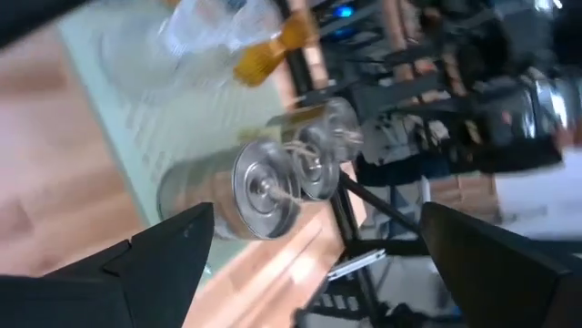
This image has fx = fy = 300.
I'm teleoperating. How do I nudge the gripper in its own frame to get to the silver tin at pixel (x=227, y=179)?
Left: 5.8 cm, down: 2.6 cm and forward: 10.2 cm

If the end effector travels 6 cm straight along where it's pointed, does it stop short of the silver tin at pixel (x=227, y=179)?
Yes

